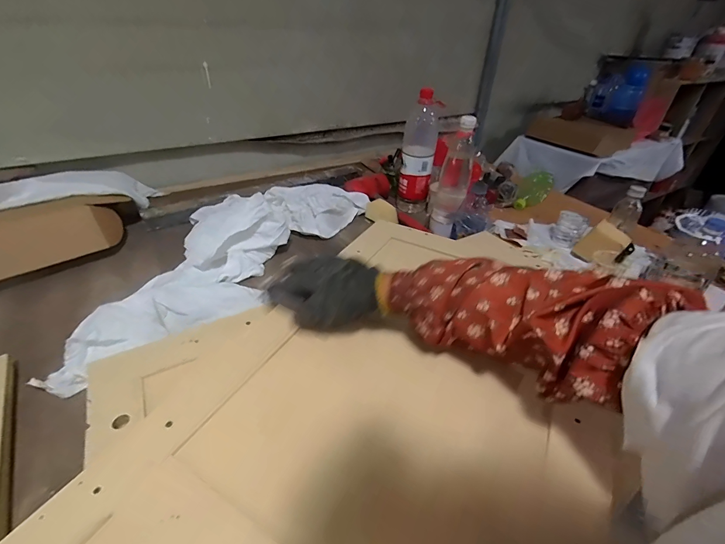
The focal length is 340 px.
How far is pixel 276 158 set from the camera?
1.203 m

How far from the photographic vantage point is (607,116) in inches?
58.40

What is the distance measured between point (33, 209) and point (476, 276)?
85.6 centimetres

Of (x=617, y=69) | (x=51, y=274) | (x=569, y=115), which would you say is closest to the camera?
(x=51, y=274)

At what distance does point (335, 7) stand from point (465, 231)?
107.7cm

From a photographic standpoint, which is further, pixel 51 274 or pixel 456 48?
pixel 456 48

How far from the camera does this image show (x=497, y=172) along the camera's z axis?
106.9cm

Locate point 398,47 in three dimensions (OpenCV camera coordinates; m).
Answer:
(0.135, -0.844, 1.258)

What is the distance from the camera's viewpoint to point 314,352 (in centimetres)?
37.6

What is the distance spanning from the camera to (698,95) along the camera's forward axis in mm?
1639

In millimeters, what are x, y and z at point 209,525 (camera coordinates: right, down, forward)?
(-116, 191, 253)

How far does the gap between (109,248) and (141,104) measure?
0.503 metres

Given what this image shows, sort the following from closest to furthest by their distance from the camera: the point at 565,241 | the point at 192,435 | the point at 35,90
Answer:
the point at 192,435 → the point at 565,241 → the point at 35,90

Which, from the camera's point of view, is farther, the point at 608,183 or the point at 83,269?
the point at 608,183

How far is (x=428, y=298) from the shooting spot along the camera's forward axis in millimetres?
340

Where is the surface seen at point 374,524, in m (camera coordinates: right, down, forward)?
(0.009, 0.197, 0.261)

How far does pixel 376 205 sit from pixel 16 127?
100.5 cm

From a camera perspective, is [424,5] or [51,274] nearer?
[51,274]

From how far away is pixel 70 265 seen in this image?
2.256 ft

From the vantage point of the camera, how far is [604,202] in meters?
1.559

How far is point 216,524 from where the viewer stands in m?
0.254

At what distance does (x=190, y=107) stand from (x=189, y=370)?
3.118 feet

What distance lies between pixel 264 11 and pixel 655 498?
170.3 centimetres
